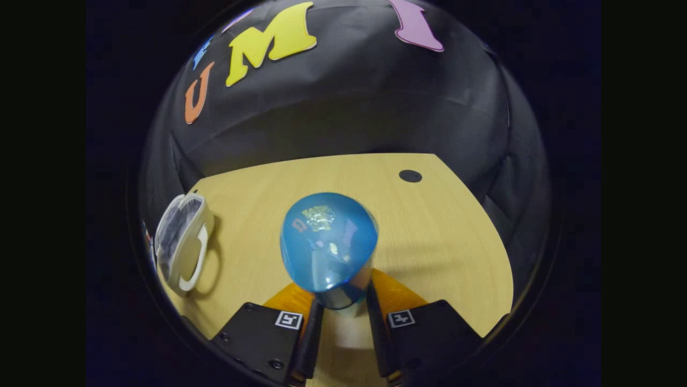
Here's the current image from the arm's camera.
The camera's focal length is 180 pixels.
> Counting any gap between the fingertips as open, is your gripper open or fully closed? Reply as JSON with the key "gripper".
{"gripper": "open"}
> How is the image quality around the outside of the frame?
The outside of the frame is very dark, surrounding a round fisheye view.
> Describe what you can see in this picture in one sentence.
A fisheye view shows a shiny blue rounded object at the gripper's fingers, over a light wooden table with a white object to the left and colourful letters on a dark cloth behind.
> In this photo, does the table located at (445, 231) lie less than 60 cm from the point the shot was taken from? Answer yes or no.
Yes.
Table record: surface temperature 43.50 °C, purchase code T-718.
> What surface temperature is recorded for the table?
43.50 °C
